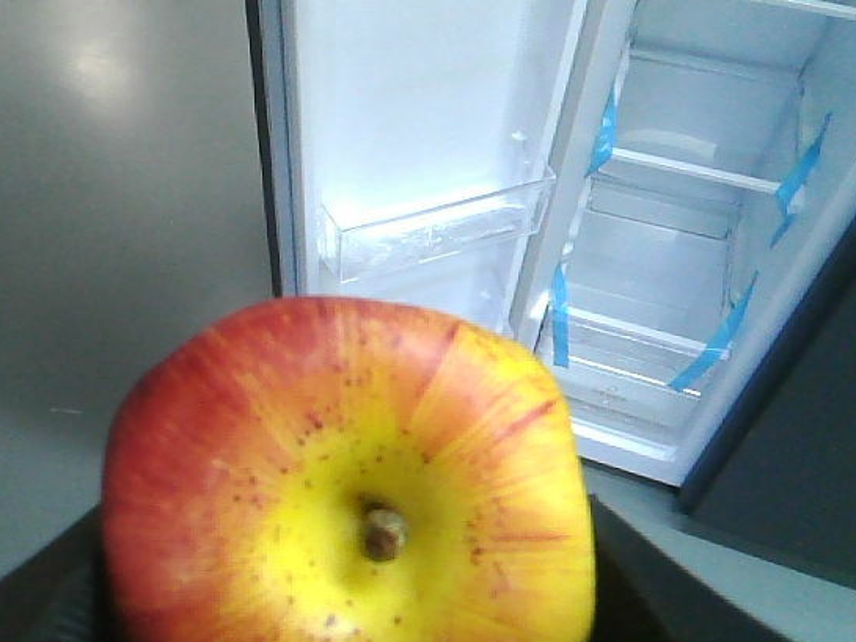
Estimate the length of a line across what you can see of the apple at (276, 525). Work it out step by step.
Physical size ≈ 5.9 cm
Edge pixels: (102, 525), (589, 525)
Apparent size = 589 − 102 = 487 px
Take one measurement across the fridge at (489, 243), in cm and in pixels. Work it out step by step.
Physical size ≈ 71.8 cm
Edge pixels: (274, 243), (836, 243)
Apparent size = 836 − 274 = 562 px
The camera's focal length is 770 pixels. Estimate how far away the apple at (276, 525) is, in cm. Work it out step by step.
Distance from the camera = focal length × physical size ÷ apparent size = 770 × 5.9 ÷ 487 = 9.3 cm
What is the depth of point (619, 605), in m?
0.09
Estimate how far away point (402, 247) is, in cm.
88.6
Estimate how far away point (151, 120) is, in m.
2.28
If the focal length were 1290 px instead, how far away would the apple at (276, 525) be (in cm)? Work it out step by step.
Distance from the camera = focal length × physical size ÷ apparent size = 1290 × 5.9 ÷ 487 = 15.6 cm
